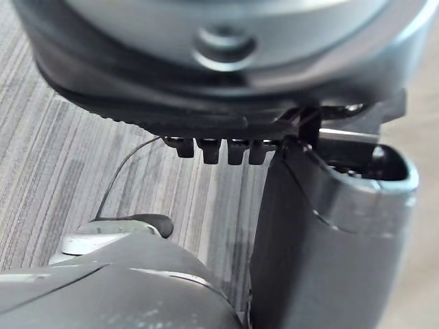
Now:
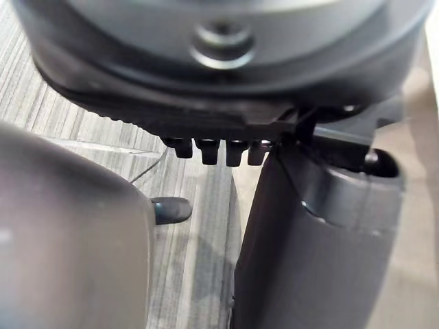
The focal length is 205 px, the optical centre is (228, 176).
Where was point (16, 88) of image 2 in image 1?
hidden
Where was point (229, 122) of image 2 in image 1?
on the gripper
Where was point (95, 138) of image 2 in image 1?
hidden
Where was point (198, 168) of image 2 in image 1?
hidden
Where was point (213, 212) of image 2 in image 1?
[231, 187]
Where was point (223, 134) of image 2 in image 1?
on the gripper
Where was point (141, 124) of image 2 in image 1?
on the gripper
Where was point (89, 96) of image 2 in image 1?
on the gripper
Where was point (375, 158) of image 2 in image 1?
on the gripper
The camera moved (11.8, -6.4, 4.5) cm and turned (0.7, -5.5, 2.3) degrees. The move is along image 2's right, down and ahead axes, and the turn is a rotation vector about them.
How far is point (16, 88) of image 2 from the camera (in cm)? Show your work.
Match in image 1: hidden, so can't triangulate
Estimated depth ≈ 56.3 cm
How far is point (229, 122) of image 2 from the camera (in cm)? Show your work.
Match in image 1: it moves with the camera, so can't triangulate
Estimated depth ≈ 6.4 cm
